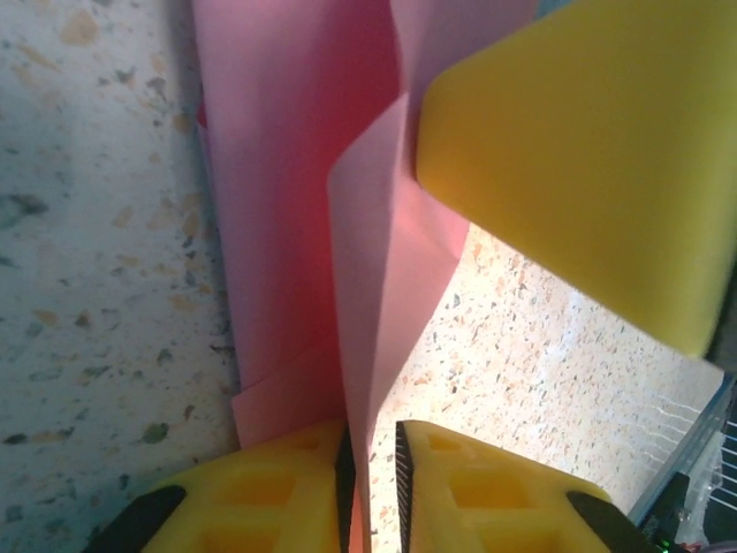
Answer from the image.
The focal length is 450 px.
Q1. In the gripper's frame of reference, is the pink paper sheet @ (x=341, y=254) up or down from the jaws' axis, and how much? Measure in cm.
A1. up by 4.5

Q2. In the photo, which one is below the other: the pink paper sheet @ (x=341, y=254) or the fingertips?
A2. the fingertips

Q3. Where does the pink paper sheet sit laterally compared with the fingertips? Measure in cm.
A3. left by 0.5

